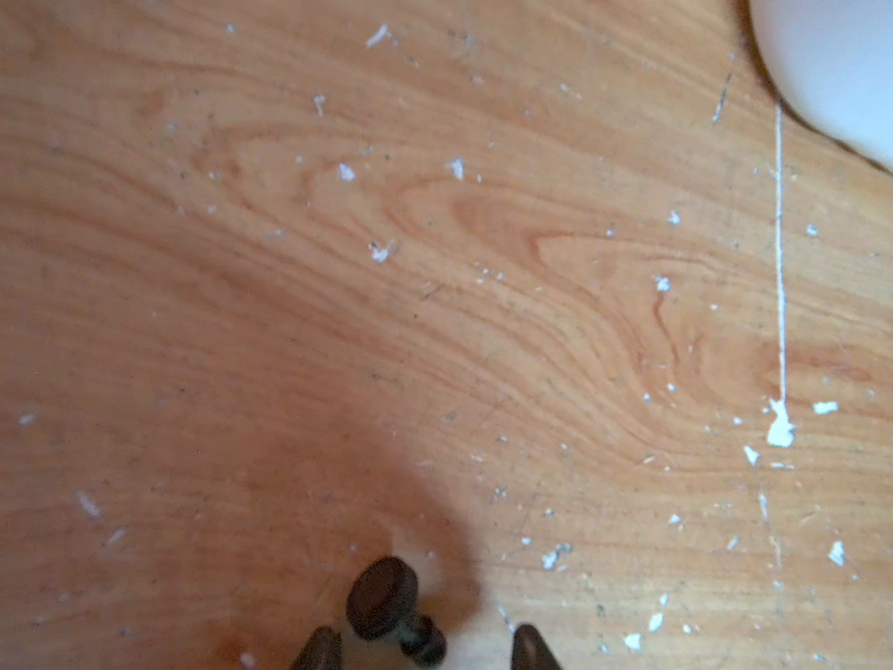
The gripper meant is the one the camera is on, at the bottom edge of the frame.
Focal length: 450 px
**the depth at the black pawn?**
9.5 cm

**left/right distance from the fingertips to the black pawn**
Left: 0.8 cm

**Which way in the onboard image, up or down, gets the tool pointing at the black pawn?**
Up

